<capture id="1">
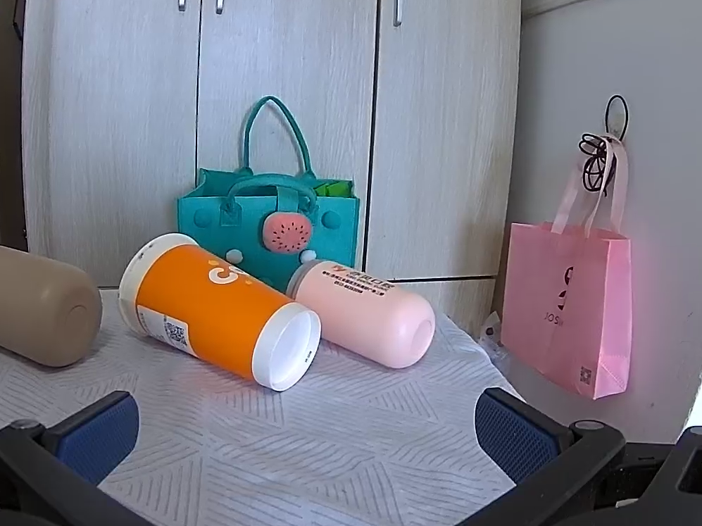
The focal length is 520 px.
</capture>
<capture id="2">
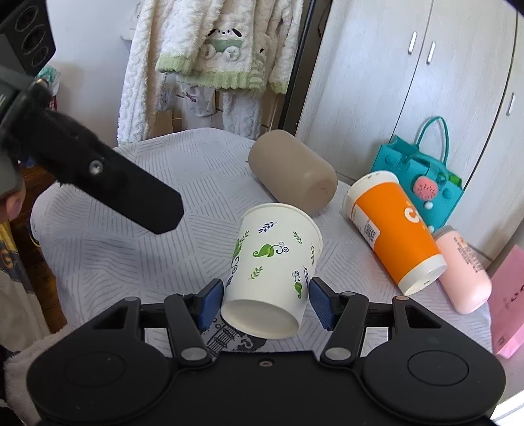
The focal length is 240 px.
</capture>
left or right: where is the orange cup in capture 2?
Right.
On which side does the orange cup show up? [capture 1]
Left.
